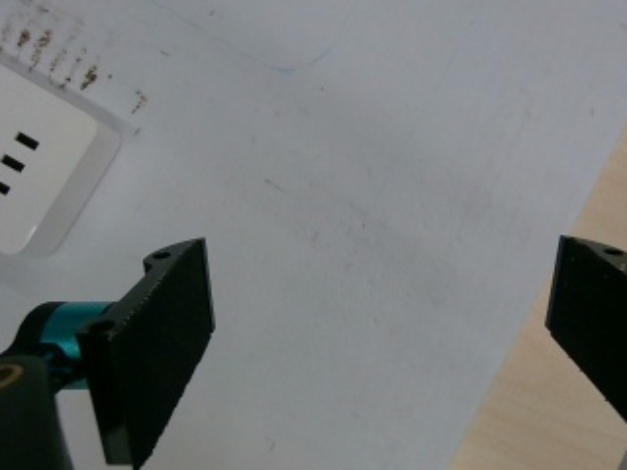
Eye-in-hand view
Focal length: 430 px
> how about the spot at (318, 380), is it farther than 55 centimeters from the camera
No.
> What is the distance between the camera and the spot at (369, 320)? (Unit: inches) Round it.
10 inches.
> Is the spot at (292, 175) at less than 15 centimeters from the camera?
No.
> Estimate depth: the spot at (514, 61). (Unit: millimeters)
270 millimeters.
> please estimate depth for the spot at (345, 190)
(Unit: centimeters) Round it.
26 centimeters.
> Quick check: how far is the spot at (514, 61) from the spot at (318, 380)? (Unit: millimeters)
239 millimeters.
